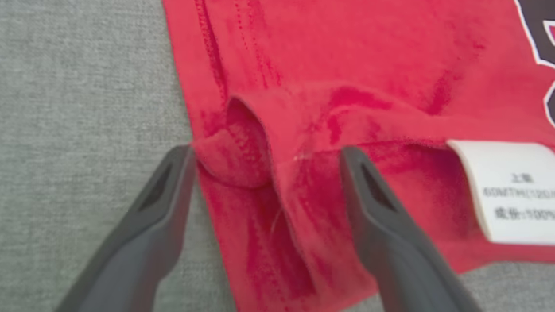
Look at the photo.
Distance to point column 178, row 34 exceeds distance to point column 56, row 164 by how much? Answer: Roughly 0.9 in.
Next, the distance between point column 178, row 34 and point column 75, row 155. Answer: 2.1 in or so.
camera to point column 195, row 236 distance pls Answer: Roughly 4.6 in from the viewpoint.
